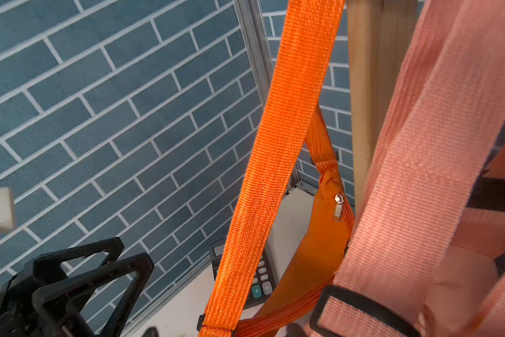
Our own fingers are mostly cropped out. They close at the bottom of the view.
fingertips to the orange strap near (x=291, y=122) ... 9.2 cm
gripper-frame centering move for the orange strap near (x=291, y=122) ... right: 3.6 cm and up: 5.2 cm
